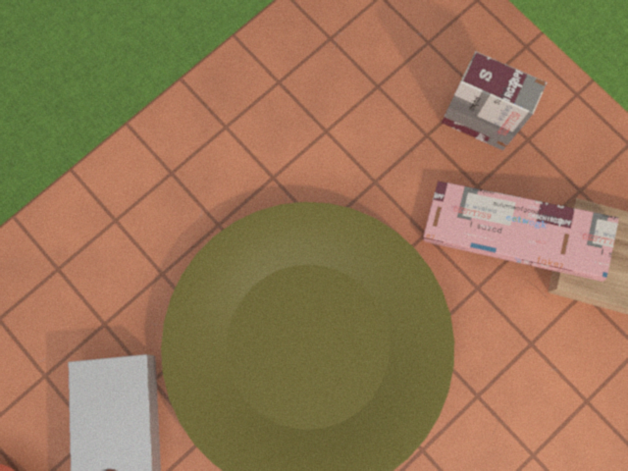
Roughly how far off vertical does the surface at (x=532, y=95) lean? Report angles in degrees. 90 degrees.
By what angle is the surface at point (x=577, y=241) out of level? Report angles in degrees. 12 degrees.
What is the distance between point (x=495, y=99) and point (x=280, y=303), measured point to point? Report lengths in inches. 8.3 inches.
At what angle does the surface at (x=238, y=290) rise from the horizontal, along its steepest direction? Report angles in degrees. 21 degrees.
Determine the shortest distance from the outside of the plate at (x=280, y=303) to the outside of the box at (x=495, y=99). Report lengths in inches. 3.8 inches.
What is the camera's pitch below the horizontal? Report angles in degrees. 78 degrees.
